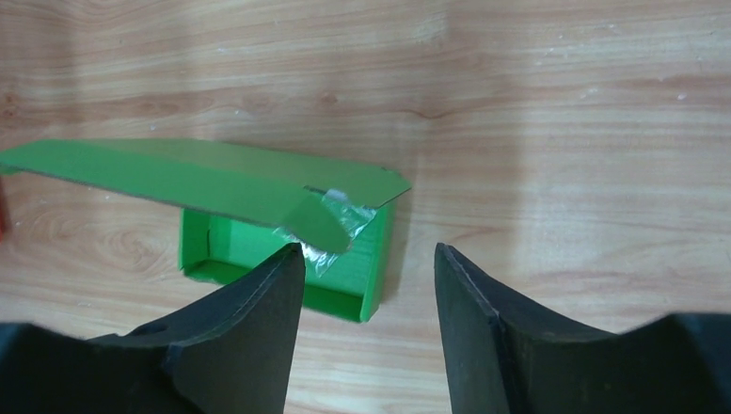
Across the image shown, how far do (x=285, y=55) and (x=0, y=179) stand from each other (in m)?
0.28

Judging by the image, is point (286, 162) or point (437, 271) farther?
point (286, 162)

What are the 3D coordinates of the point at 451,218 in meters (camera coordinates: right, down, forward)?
(0.047, 0.006, 0.219)

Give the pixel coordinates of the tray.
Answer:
(257, 256)

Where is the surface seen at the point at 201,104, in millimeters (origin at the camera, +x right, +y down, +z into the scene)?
(-106, -66, 263)

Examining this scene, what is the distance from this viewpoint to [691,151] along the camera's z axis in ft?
0.59

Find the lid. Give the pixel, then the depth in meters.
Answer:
(181, 176), 0.140 meters

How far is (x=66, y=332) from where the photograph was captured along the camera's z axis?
1.063 feet

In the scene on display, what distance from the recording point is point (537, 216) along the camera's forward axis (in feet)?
0.67

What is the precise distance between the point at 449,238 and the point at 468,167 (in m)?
0.04

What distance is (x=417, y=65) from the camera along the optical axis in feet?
0.71

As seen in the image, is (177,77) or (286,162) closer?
(286,162)

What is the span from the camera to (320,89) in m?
0.24

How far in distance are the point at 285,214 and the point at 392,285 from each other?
12.5cm

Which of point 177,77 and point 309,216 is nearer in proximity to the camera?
point 309,216

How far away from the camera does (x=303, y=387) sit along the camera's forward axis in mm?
259

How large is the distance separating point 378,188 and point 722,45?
6.44 inches

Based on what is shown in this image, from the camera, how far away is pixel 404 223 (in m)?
0.23

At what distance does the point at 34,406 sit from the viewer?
3.6cm
